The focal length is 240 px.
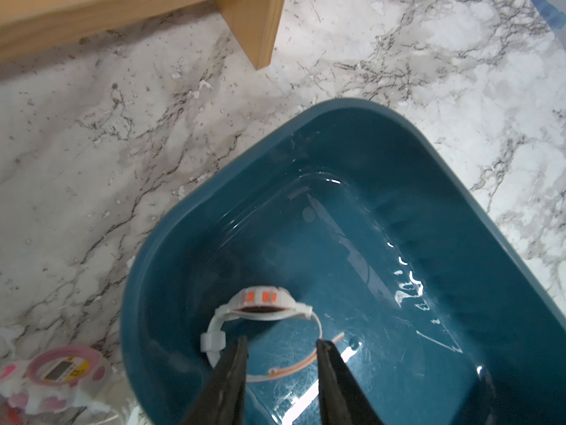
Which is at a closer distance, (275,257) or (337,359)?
(337,359)

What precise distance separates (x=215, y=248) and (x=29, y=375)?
100 millimetres

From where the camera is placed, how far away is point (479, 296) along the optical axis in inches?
6.07

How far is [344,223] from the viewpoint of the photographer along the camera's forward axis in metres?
0.174

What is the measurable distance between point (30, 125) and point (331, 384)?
20.3 centimetres

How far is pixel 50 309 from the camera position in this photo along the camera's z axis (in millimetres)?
126

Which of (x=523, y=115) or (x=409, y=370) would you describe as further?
(x=523, y=115)

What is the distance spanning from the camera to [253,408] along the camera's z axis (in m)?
0.136

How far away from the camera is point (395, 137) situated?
133 millimetres

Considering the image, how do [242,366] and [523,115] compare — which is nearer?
[242,366]

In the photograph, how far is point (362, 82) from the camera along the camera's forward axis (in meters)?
0.209

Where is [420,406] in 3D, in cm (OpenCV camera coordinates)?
(9.5, 12.6, 16.5)

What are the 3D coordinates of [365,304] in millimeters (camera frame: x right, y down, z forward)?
(58, 61, 167)

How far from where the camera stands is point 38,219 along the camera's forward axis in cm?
13.2

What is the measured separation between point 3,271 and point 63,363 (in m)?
0.058

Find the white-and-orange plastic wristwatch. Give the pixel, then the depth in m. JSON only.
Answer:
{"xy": [264, 305], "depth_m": 0.128}

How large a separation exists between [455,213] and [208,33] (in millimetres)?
204

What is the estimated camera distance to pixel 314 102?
0.192m
